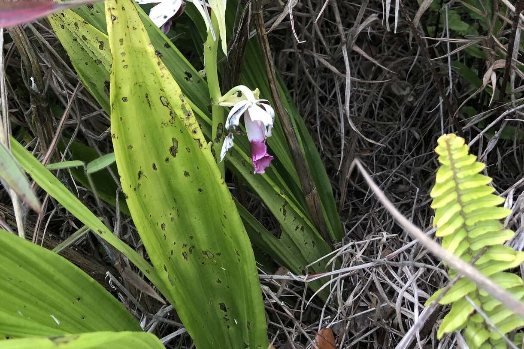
* **which farther the point at column 176, row 194 or the point at column 400, row 156:** the point at column 400, row 156
* **the wilted flower at column 252, row 123 / the pleated green leaf at column 187, row 216 distance:** 8 cm
* **the point at column 5, row 257 to the point at column 500, row 239 dist:** 30 cm
* **direct distance the point at column 400, row 156–the point at column 176, row 194:** 30 cm
* **depth to the pleated green leaf at column 187, row 216:** 58 cm
* **the wilted flower at column 252, row 123 distance from viewpoint:** 58 cm
* **the point at column 5, row 257 depth from viewpoint:** 51 cm
* **distance camera to the point at column 500, row 239:** 46 cm
